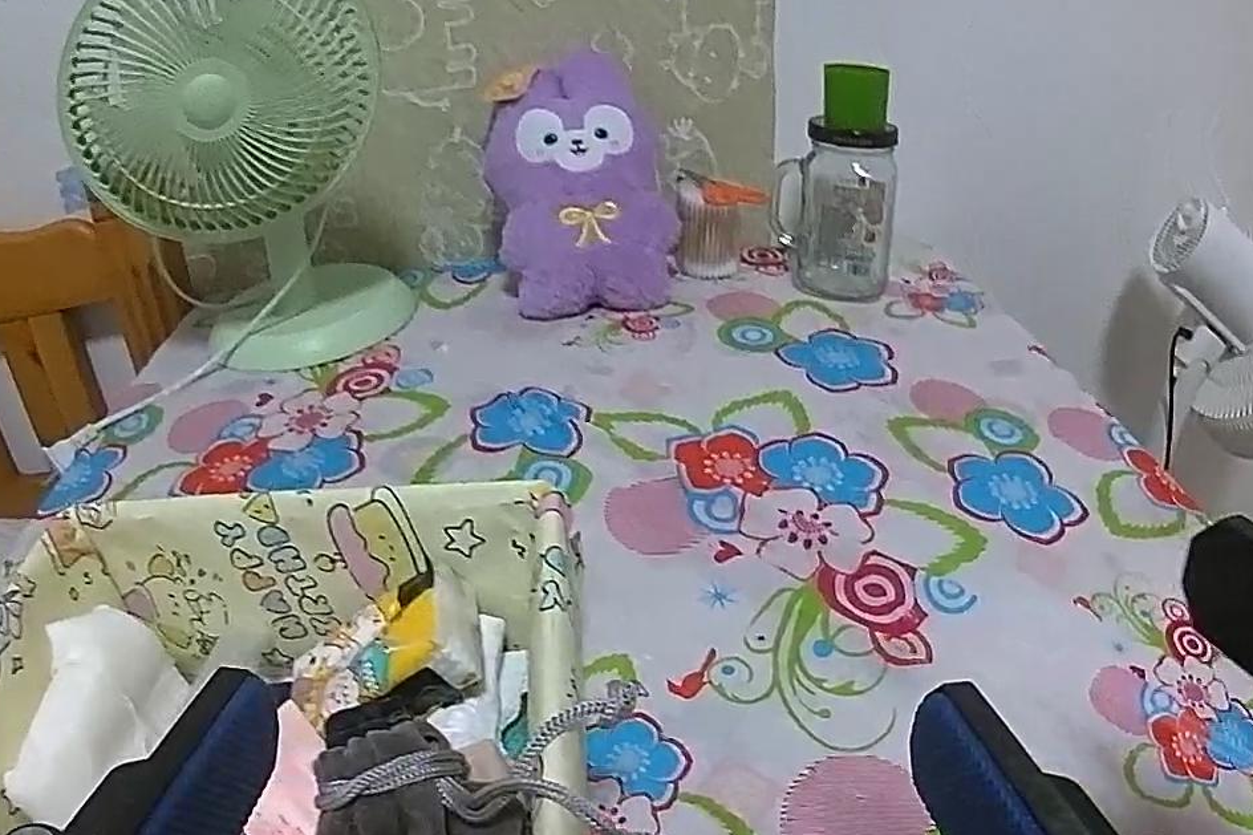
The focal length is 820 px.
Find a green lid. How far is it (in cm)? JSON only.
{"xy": [856, 94], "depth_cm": 55.2}
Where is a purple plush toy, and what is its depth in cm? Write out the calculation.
Location: (568, 154)
Endpoints: (499, 201), (655, 171)
Size in the image = sqrt((655 - 499)^2 + (201 - 171)^2) = 159 px
Real size: about 12.5 cm
Distance from the camera = focal length * real size / size in the image = 820 * 12.5 / 159 = 64.5 cm
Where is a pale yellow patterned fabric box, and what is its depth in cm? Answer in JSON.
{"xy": [274, 567], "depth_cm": 28.2}
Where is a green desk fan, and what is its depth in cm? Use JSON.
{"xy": [222, 71], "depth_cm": 41.9}
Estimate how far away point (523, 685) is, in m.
0.275
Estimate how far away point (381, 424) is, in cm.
50.4
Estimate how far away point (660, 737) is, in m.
0.299
